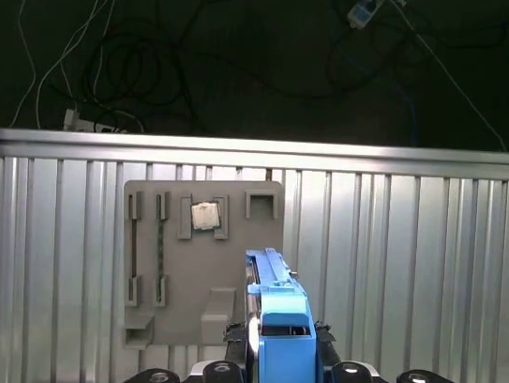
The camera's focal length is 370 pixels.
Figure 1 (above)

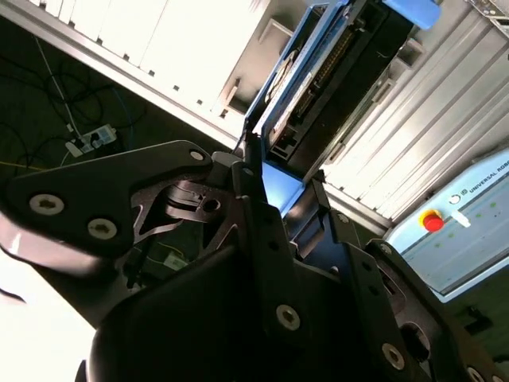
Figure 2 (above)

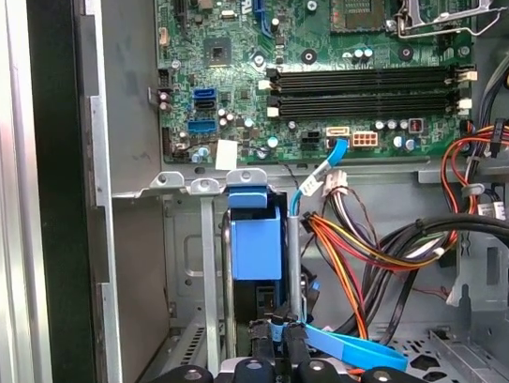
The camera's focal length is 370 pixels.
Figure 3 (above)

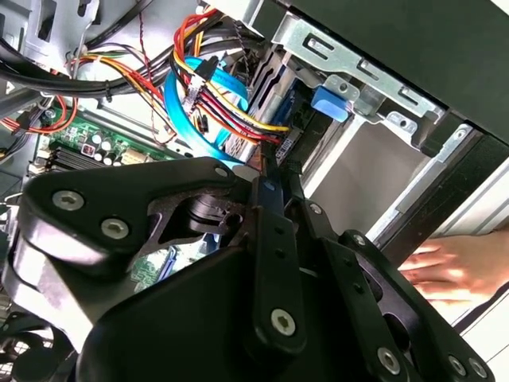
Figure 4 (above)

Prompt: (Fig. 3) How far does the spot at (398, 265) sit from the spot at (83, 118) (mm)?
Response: Approx. 202 mm

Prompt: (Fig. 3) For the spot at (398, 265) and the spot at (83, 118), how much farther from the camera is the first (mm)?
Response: Approx. 91 mm

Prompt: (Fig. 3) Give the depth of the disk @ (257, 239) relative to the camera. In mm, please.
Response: Approx. 160 mm

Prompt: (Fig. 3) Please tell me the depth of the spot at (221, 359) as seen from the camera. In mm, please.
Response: Approx. 171 mm

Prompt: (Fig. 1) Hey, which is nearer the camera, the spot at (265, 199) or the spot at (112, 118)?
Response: The spot at (265, 199)

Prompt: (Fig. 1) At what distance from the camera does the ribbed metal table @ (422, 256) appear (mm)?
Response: Approx. 493 mm

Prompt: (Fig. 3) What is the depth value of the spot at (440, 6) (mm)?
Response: Approx. 288 mm

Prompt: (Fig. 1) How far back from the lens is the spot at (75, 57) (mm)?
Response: Approx. 1312 mm

